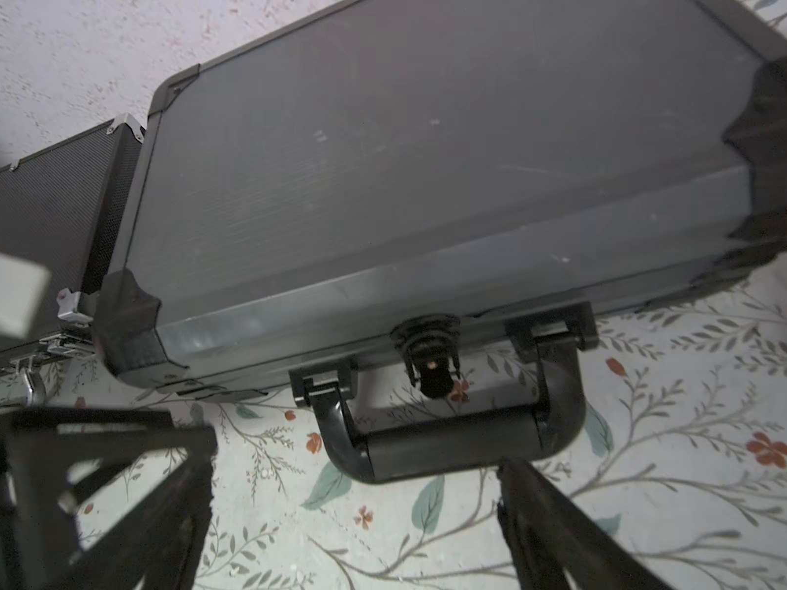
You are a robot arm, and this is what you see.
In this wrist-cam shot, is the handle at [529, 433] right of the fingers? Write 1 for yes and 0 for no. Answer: 1
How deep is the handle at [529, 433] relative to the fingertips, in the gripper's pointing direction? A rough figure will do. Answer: 6 cm
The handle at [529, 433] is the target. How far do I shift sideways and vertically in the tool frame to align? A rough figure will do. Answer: 9 cm to the right, 5 cm down
